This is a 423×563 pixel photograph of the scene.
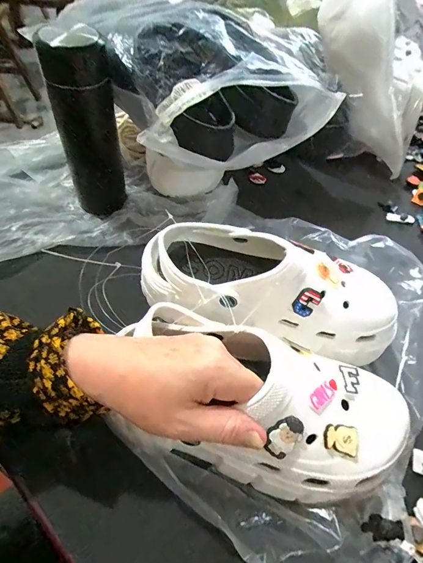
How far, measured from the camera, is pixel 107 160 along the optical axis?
420mm

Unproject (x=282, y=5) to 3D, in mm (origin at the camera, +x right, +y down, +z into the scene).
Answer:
(231, -901, 1128)

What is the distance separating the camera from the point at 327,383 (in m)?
0.251

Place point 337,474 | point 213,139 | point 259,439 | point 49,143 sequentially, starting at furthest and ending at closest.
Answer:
point 49,143 → point 213,139 → point 337,474 → point 259,439

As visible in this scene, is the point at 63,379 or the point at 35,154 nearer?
the point at 63,379

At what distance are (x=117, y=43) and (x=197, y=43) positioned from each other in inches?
3.16

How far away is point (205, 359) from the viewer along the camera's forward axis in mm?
217

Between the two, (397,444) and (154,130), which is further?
(154,130)

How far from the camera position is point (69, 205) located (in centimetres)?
46.0

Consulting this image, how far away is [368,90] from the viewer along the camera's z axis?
1.581 ft

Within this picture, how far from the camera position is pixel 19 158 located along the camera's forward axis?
0.477 m

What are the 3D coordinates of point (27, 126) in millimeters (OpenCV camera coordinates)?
(-896, -756, 1679)

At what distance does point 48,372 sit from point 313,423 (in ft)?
0.592

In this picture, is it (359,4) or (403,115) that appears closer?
(359,4)

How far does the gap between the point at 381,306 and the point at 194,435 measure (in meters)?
0.209

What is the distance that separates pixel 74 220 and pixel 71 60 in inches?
7.00

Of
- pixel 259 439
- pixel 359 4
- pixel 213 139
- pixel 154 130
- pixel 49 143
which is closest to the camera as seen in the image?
pixel 259 439

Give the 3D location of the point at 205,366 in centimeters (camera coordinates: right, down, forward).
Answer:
(-0.4, 5.2, 21.3)

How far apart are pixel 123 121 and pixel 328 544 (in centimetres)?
57.6

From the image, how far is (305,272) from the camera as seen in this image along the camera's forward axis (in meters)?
0.289

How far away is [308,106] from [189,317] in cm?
33.5

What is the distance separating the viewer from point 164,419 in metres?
0.209

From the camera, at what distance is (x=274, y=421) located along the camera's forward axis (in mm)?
230
